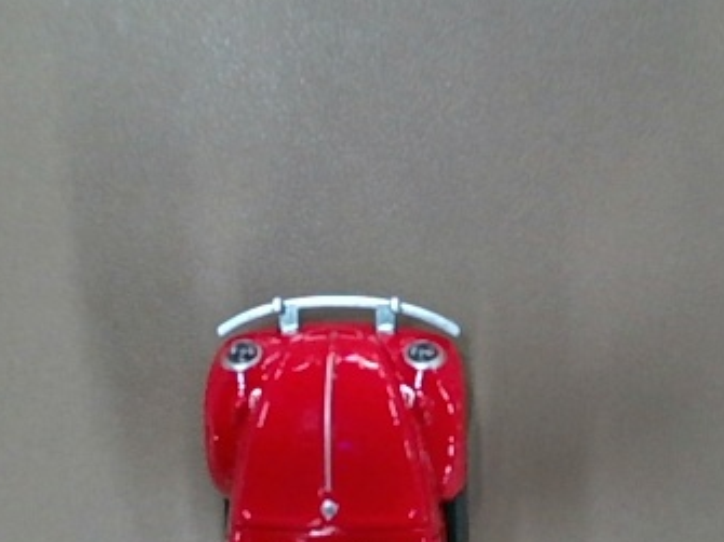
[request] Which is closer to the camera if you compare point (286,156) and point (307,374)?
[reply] point (307,374)
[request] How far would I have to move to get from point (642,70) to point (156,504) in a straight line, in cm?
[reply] 12.3
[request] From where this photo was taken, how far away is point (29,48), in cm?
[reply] 16.1
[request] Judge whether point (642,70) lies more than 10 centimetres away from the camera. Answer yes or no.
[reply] Yes.
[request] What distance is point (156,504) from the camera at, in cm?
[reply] 16.2
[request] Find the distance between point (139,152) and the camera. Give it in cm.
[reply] 16.0
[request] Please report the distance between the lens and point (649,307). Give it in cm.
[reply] 15.5
